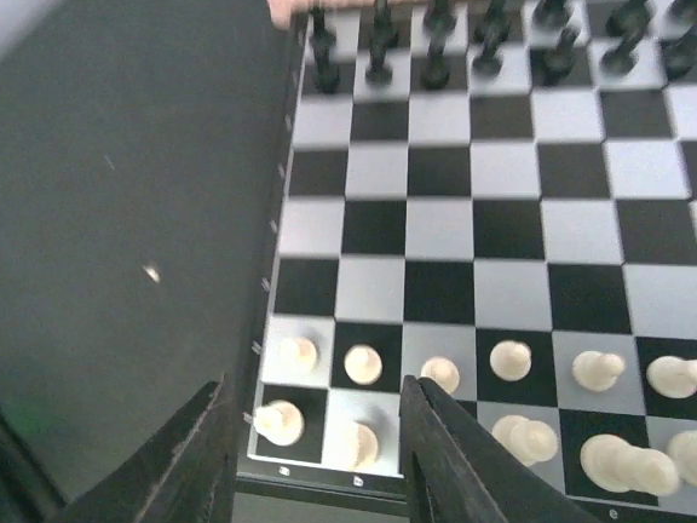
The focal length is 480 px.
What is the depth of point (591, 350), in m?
0.20
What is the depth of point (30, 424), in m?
0.25
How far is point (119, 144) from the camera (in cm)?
31.5
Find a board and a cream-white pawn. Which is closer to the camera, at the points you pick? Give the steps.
Board: at (450, 222), depth: about 23.0 cm
Cream-white pawn: at (670, 375), depth: about 18.1 cm
Compare the depths: 18.1 < 23.0
Closer to the camera: cream-white pawn
